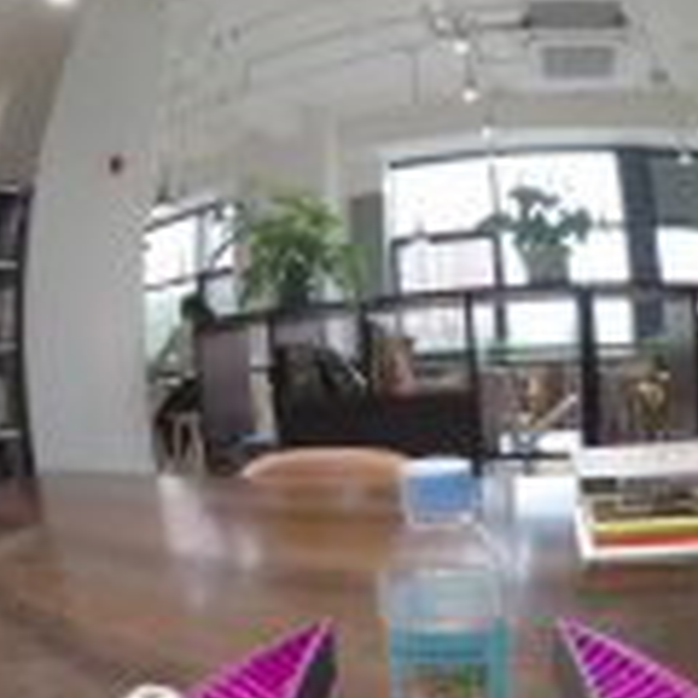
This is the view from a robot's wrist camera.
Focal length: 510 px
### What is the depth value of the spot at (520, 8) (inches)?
~141.2 in

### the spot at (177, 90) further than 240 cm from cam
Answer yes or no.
yes

